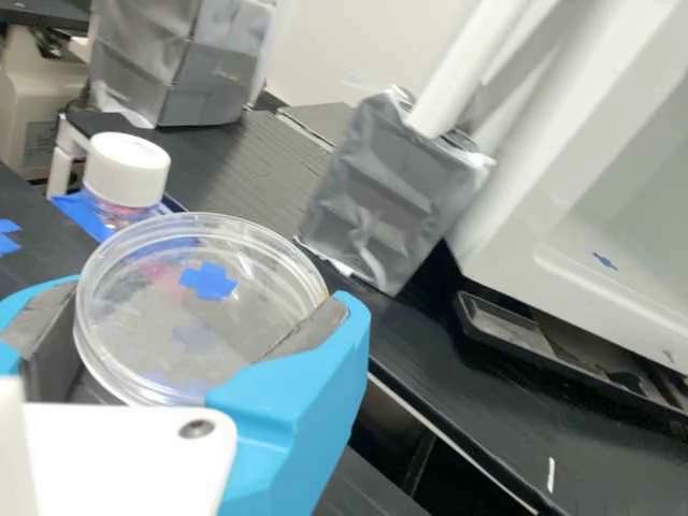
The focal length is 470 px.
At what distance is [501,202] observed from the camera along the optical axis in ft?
1.022

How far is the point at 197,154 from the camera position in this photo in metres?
0.389

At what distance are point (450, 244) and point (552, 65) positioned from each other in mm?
138

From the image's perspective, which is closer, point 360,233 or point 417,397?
point 417,397

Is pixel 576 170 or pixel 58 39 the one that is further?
pixel 58 39

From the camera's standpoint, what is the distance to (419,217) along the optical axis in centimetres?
31.2

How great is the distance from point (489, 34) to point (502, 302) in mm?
199

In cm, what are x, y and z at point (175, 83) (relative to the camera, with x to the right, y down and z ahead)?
(-13.5, -13.7, 37.0)

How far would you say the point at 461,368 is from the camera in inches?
12.33

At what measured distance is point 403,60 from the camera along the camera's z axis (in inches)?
40.65

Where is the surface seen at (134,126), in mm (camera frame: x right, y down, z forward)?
(-171, -106, 379)

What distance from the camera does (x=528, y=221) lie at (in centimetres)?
30.4

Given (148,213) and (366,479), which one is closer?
(366,479)

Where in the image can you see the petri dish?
[205, 282]

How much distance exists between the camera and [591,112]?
0.266 meters

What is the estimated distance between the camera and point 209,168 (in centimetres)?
38.0

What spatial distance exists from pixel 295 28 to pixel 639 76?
1.011m

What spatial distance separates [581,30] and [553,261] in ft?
0.493
